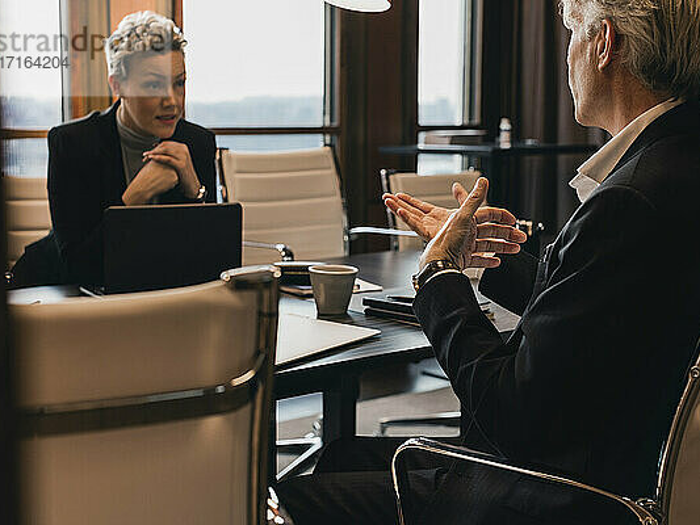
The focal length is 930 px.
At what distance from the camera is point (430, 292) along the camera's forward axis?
1359 mm

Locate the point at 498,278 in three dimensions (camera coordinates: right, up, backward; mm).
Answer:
(276, -30, -1725)

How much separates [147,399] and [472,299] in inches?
24.6

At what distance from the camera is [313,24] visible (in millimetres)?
4496

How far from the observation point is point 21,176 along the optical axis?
0.25m

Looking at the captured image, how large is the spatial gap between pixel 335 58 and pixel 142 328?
3955 mm

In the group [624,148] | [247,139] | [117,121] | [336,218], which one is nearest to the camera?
[624,148]

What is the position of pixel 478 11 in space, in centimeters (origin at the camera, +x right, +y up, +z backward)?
(71, 139, -514)

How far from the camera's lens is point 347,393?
237 centimetres

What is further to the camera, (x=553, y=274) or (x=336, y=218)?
(x=336, y=218)

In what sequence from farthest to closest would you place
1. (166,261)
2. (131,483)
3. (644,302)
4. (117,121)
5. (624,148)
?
(117,121) > (166,261) > (624,148) > (644,302) > (131,483)

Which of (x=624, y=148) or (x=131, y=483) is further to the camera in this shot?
(x=624, y=148)

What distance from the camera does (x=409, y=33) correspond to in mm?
4839

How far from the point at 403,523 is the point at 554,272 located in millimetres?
446

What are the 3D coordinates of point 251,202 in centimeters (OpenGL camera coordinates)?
(-35, 21, -333)

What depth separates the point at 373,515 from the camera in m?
1.50

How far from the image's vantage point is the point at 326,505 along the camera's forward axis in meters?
1.51

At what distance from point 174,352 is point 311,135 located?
3.88 m

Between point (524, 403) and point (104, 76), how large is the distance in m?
2.74

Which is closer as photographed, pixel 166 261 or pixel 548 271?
pixel 548 271

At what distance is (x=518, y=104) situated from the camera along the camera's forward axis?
530cm

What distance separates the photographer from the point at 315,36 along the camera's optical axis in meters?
4.52

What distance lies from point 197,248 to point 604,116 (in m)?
0.74
